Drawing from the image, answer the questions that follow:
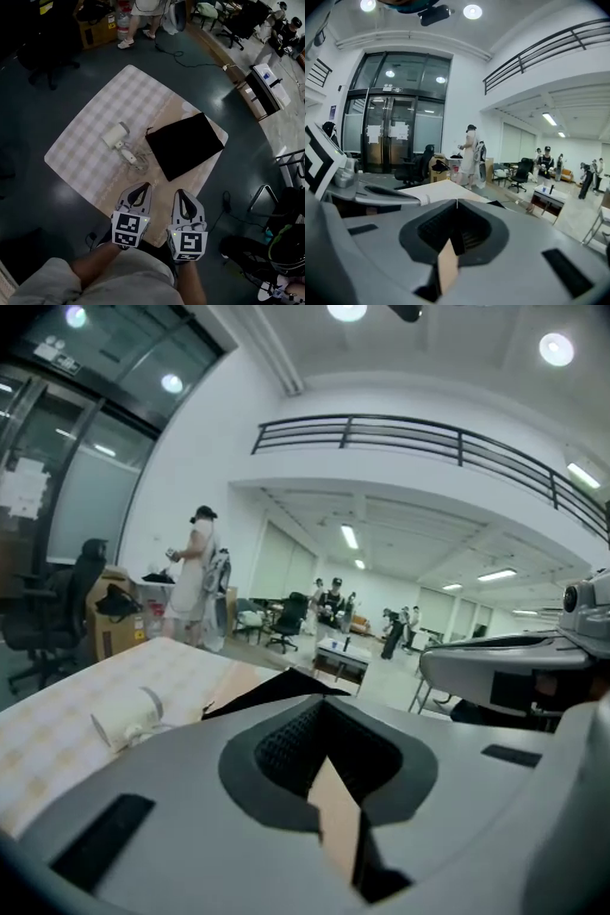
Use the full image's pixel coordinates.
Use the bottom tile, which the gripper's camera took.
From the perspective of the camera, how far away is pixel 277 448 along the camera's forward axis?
2.28 metres

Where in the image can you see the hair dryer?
(129,715)

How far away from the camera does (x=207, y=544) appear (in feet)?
4.82

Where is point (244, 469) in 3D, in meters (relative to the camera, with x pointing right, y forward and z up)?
(-0.962, 2.245, 2.114)

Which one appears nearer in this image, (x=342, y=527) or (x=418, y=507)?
(x=418, y=507)

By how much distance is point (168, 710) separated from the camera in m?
0.30

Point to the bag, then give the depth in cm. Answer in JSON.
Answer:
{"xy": [284, 690], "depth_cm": 47.5}

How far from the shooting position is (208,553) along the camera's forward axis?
1504 millimetres

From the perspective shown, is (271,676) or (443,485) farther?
(443,485)

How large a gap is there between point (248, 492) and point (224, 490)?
54.4 centimetres

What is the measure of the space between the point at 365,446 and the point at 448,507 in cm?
130.8

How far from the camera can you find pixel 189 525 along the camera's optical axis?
6.927ft

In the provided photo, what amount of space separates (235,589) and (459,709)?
3503 millimetres

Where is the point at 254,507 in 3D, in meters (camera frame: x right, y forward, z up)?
(-0.976, 3.074, 1.929)

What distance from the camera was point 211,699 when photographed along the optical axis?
0.38m

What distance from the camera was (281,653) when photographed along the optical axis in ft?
10.43

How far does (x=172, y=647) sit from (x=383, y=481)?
7.403ft

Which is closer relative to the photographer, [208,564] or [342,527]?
[208,564]

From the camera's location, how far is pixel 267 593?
4.57 meters
